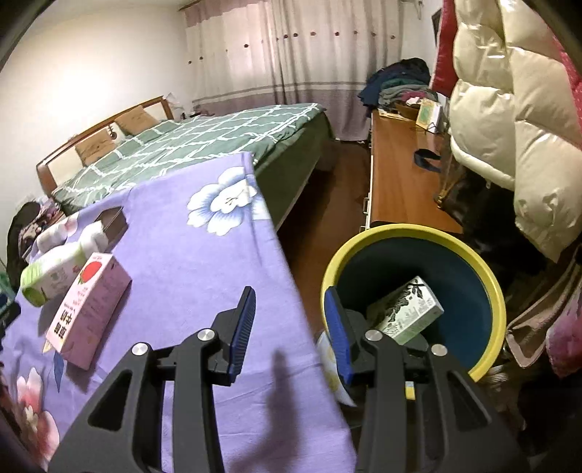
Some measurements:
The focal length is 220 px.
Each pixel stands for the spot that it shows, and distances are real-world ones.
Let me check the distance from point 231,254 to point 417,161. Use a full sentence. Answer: The distance of point 231,254 from point 417,161 is about 79.4 cm.
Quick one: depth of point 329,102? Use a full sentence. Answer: From the look of it, point 329,102 is 232.4 cm from the camera.
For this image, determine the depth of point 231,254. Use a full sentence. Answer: Along the camera's viewing axis, point 231,254 is 21.5 cm out.
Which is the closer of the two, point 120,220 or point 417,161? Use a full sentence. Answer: Point 120,220 and point 417,161 differ in depth, and the closer of them is point 120,220.
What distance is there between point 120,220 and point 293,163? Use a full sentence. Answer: The Euclidean distance from point 120,220 to point 293,163 measures 105.7 cm.
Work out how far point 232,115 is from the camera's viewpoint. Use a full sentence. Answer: The camera is separated from point 232,115 by 187.1 cm.
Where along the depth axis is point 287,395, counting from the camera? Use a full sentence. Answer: Relative to the camera, point 287,395 sits at a depth of 11.2 cm.
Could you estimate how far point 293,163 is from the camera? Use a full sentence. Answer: The z-distance from the camera to point 293,163 is 121.6 cm.
